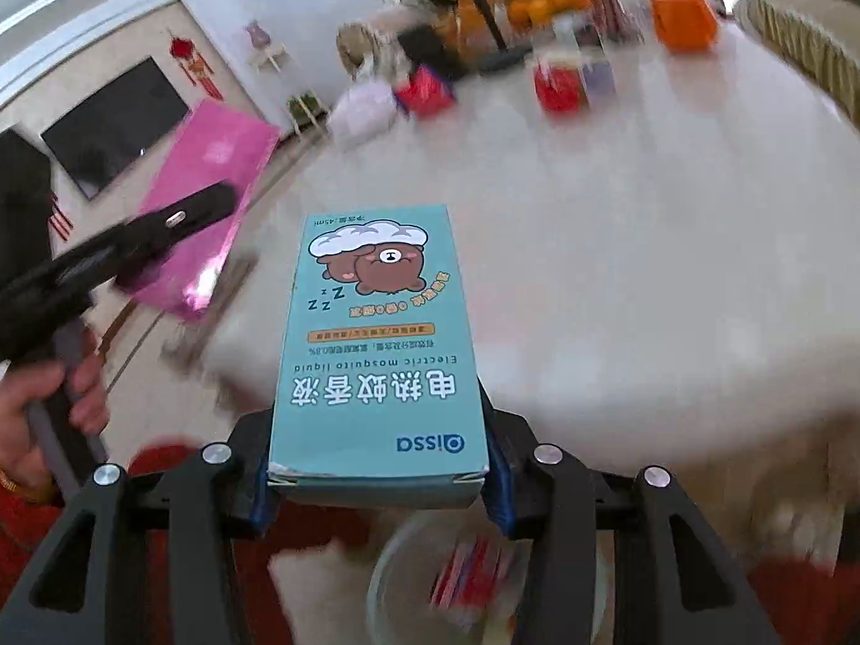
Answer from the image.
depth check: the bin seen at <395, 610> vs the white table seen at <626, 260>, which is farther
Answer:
the bin
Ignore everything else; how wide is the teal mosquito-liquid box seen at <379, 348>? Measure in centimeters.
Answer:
About 4.6 cm.
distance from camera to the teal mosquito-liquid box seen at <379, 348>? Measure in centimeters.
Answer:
It's roughly 8.9 cm from the lens.
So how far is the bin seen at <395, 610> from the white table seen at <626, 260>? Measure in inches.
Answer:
Around 16.8 in, point to point.
